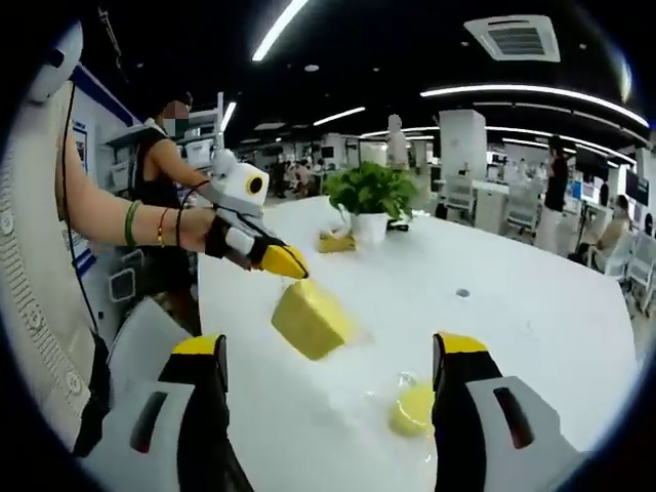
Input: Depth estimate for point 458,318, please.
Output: 40.2cm
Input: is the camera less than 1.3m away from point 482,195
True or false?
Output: false
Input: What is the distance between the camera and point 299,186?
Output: 571.3cm
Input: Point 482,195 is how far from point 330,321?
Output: 321.1cm
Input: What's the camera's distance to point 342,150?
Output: 579.1cm
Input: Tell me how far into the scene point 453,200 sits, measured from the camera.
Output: 306.7cm
